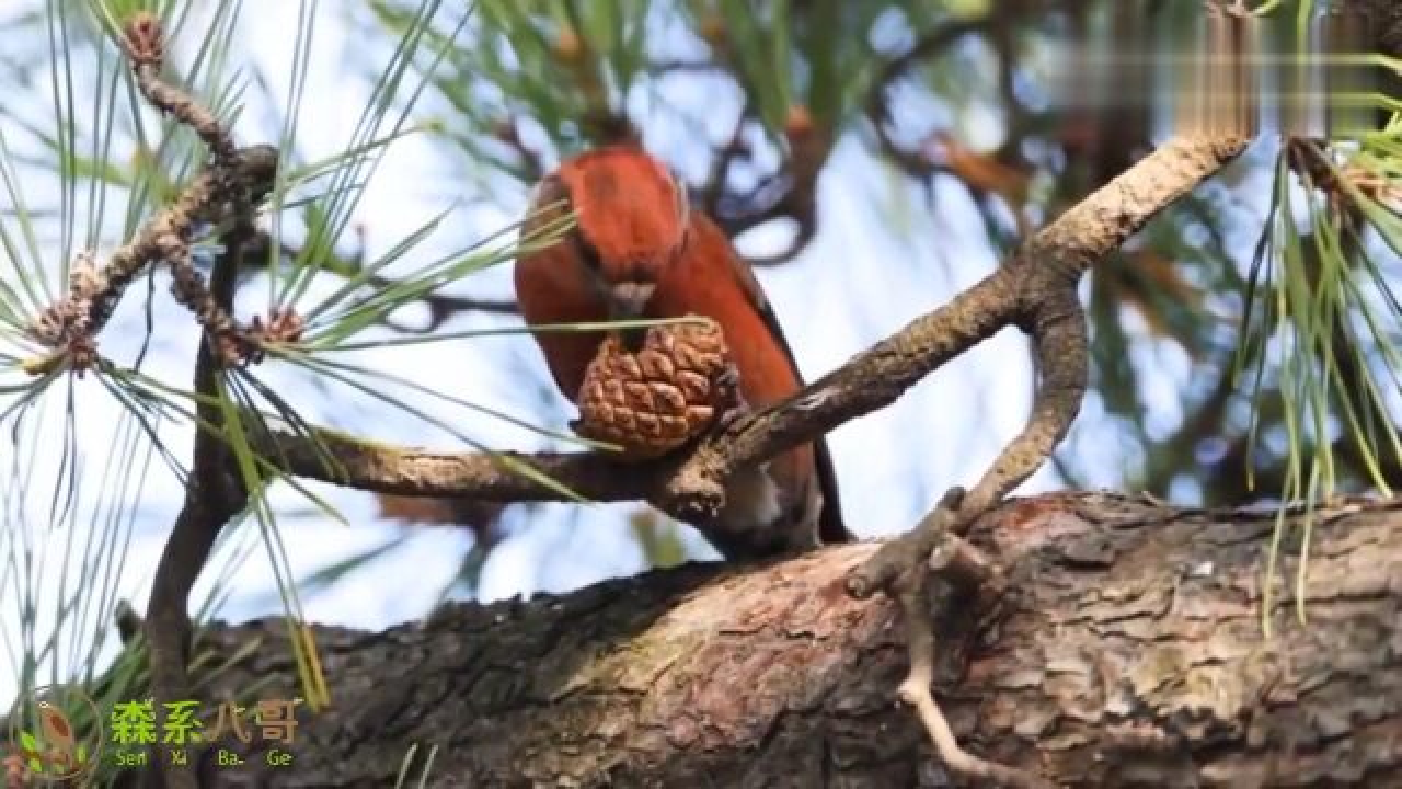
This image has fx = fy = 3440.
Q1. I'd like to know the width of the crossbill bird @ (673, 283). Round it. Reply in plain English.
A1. The physical width of the crossbill bird @ (673, 283) comes out to 6cm.

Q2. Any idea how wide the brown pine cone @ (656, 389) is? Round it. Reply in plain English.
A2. The brown pine cone @ (656, 389) has a width of 3cm.

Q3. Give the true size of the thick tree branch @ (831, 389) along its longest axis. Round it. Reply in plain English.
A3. A ruler laid along the thick tree branch @ (831, 389) would read about 25cm.

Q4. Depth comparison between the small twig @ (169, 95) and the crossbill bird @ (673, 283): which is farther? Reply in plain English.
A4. Between the small twig @ (169, 95) and the crossbill bird @ (673, 283), the one lying at greater depth is the crossbill bird.

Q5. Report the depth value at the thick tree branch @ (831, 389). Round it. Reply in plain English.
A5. The photo places the thick tree branch @ (831, 389) at a depth of 85cm.

